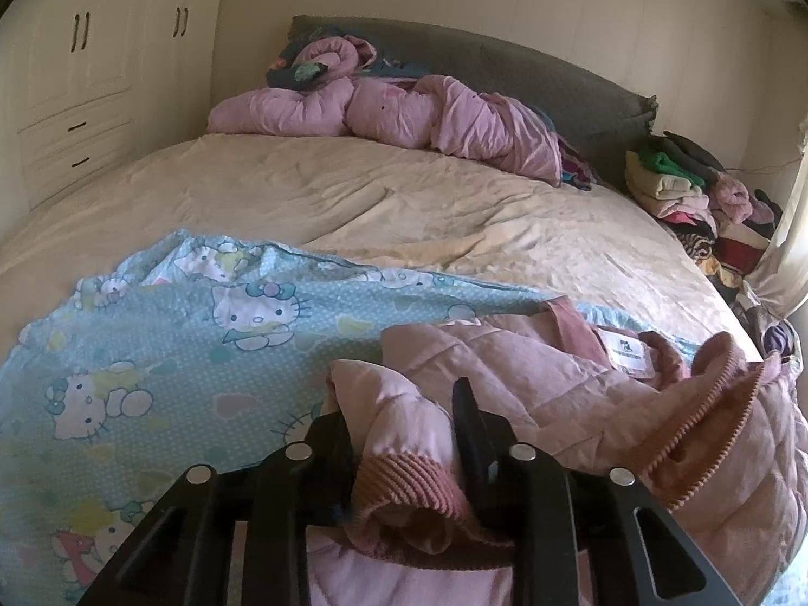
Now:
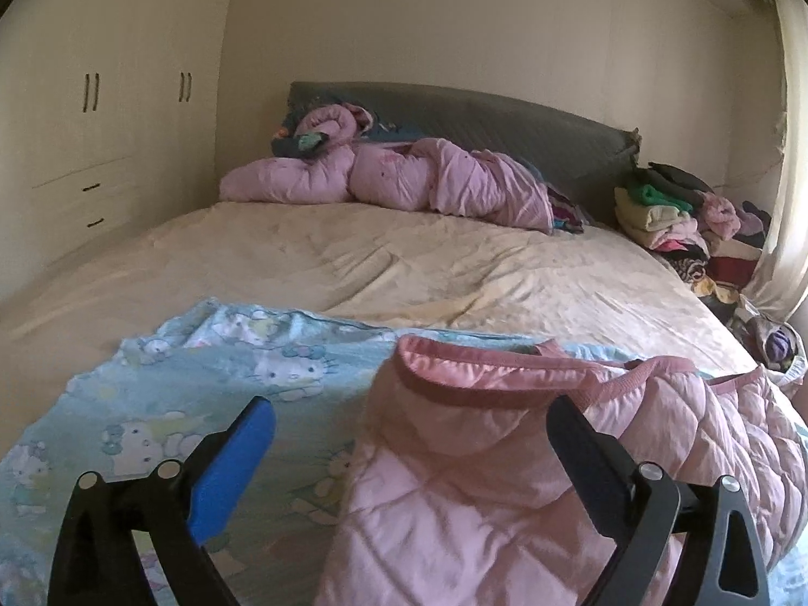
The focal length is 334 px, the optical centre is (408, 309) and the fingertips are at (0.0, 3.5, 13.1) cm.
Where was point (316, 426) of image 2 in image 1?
[279, 382]
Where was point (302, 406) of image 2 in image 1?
[264, 356]
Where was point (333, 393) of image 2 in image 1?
[302, 342]
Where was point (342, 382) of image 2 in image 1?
[314, 329]
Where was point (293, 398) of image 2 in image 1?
[254, 346]
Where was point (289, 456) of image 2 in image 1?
[244, 419]
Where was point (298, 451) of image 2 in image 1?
[255, 413]
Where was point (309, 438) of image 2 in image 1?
[269, 397]
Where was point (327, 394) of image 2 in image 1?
[295, 343]
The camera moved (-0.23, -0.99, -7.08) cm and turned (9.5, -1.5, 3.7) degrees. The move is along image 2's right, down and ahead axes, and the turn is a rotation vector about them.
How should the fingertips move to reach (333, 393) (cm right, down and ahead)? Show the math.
Same point in image 1: (302, 342)
Lens distortion: small
With the camera's turn undone = (302, 342) rotated by (-9.5, 1.5, -3.7) degrees = (313, 406)
Parallax in x = 313 - 333 = -20 px
Pixels from centre = 313 - 408 = -95 px
Depth = (focal length * move right - pixels from centre * move ahead) / parallax = (334 * (-0.23) - (-95) * (-7.08)) / (-20) = (-76.82 - 672.6) / (-20) = -749.42 / (-20) = 37.5 cm
Right of the camera: about -8.8 cm
Down from the camera: about 9.9 cm
From the fingertips = (right, down, depth) - fingertips = (-8.8, 9.9, 37.5) - (0.0, 3.5, 13.1) = (-8.8, 6.4, 24.4) cm
Between the fingers? no
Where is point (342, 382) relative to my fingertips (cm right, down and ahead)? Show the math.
Same point in image 1: (314, 329)
Lens distortion: small
With the camera's turn undone = (314, 329) rotated by (-9.5, 1.5, -3.7) degrees = (324, 391)
Parallax in x = 324 - 342 = -18 px
Pixels from centre = 324 - 408 = -84 px
Depth = (focal length * move right - pixels from centre * move ahead) / parallax = (334 * (-0.23) - (-84) * (-7.08)) / (-18) = (-76.82 - 594.72) / (-18) = -671.54 / (-18) = 37.3 cm
Right of the camera: about -7.6 cm
Down from the camera: about 8.5 cm
From the fingertips = (right, down, depth) - fingertips = (-7.6, 8.5, 37.3) - (0.0, 3.5, 13.1) = (-7.6, 5.0, 24.2) cm
Between the fingers? no
